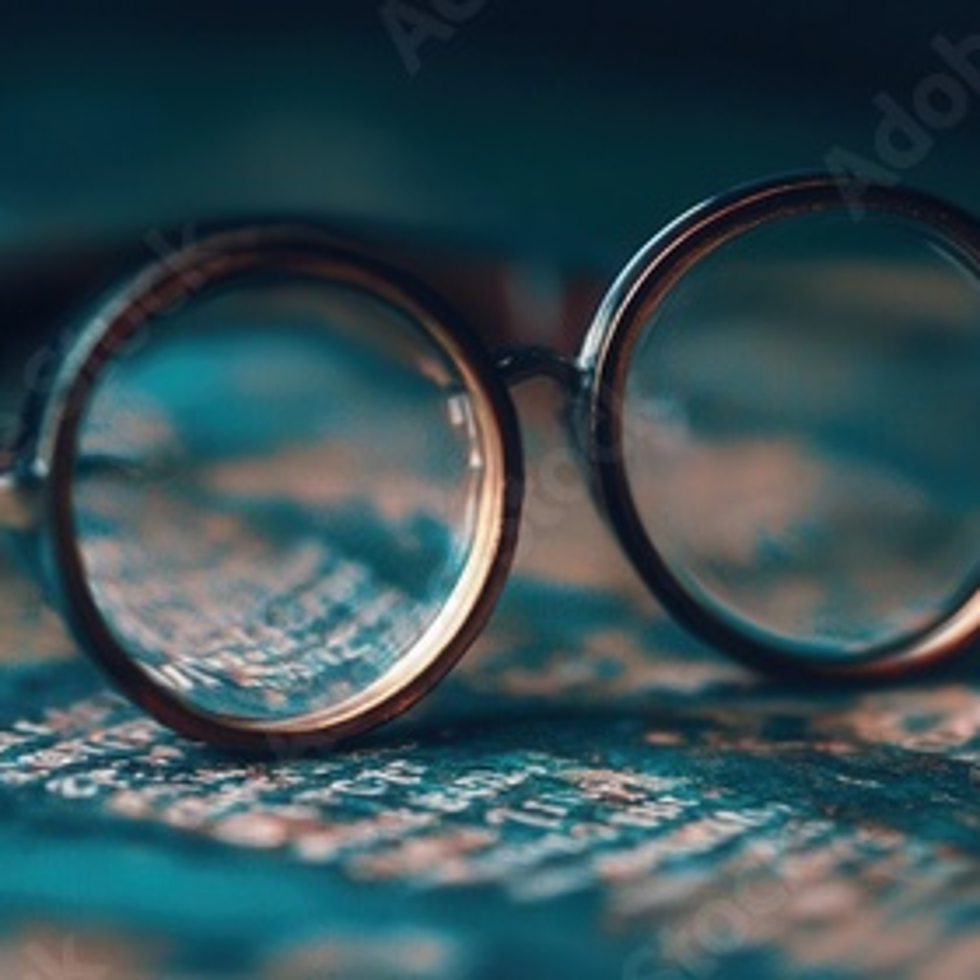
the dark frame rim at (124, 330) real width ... 46 mm
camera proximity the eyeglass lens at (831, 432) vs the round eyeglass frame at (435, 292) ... The round eyeglass frame
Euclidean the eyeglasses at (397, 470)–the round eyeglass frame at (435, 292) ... 26 mm
